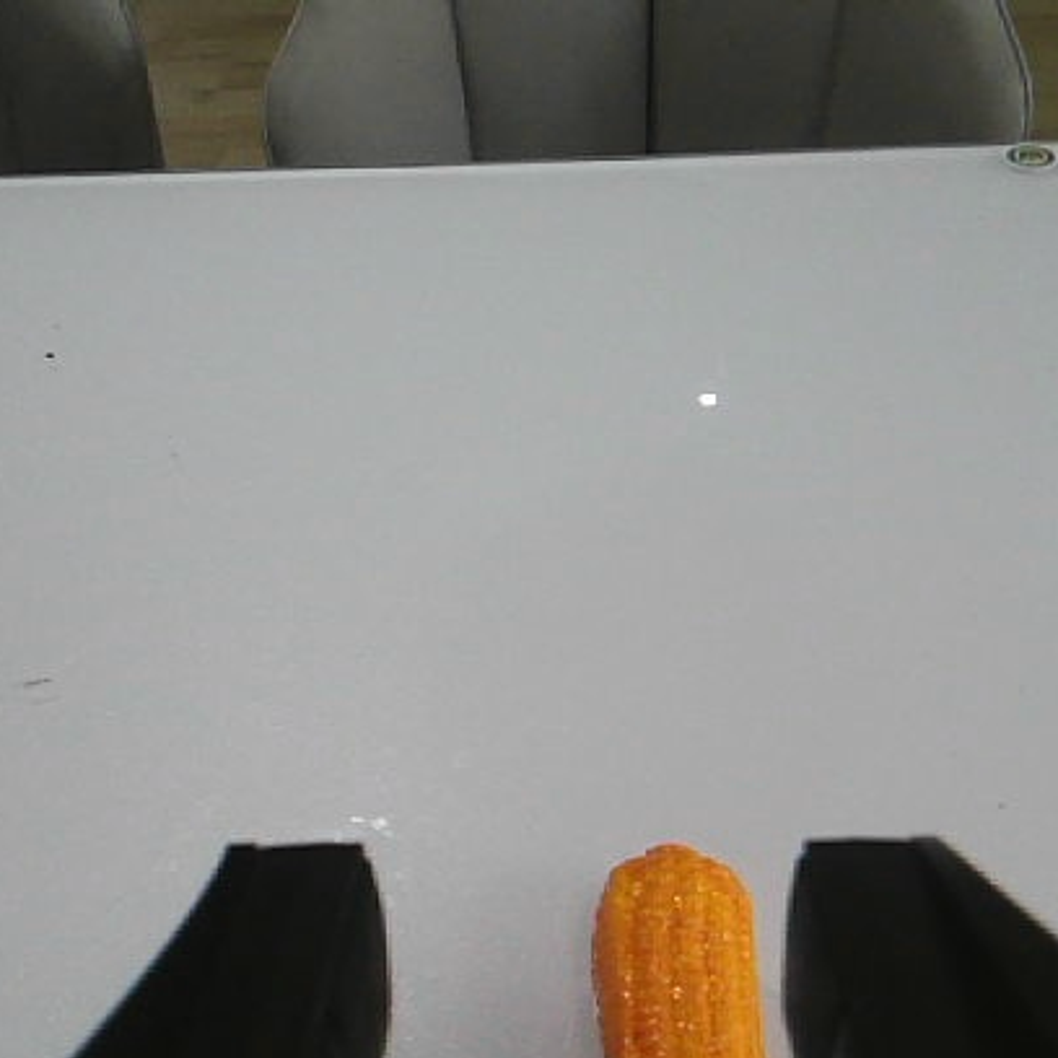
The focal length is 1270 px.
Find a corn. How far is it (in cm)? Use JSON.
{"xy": [675, 965], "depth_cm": 34.2}
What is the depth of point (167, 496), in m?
0.56
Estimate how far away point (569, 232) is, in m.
0.70
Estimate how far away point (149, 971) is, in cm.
9.4
